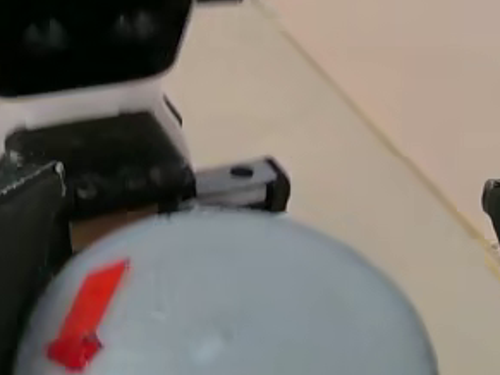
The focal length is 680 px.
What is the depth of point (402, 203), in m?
0.426
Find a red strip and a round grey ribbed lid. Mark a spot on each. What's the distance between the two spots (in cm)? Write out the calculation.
Red strip: at (74, 348), depth ≈ 7.5 cm
Round grey ribbed lid: at (255, 353), depth ≈ 7.5 cm
Gap in the image plane ≈ 2.0 cm
Depth gap = 7.5 − 7.5 = 0.0 cm
Distance = √(gap in the image plane² + depth gap²) = √(2.0² + 0.0²) = 2.0 cm
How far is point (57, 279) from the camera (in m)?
0.085
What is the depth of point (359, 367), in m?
0.076
